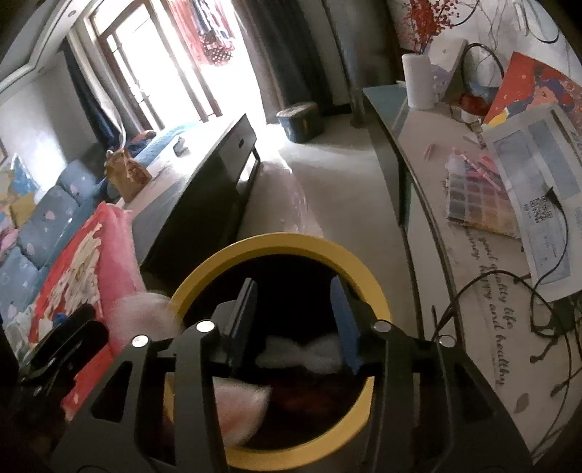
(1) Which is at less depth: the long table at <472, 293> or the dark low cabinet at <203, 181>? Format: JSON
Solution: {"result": "long table"}
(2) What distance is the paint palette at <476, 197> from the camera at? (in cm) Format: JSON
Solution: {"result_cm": 27.5}
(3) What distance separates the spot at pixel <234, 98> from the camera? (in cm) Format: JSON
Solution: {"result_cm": 223.6}
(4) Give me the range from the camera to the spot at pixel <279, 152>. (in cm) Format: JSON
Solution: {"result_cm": 161.6}
